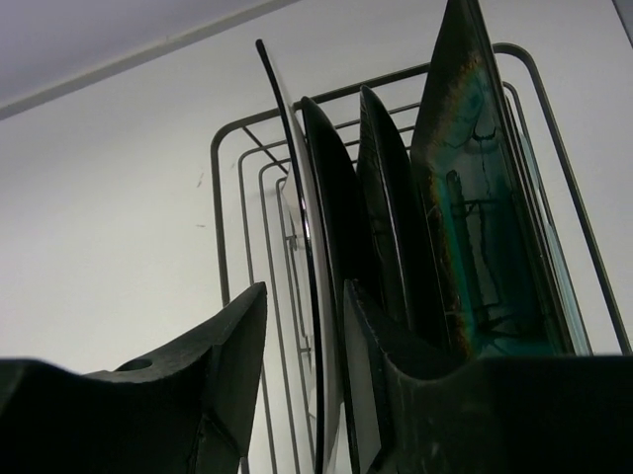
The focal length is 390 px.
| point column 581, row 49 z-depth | 14.7 in |
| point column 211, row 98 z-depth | 19.0 in |
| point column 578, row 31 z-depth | 14.9 in |
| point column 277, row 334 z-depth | 15.4 in |
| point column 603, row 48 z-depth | 14.5 in |
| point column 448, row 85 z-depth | 9.0 in |
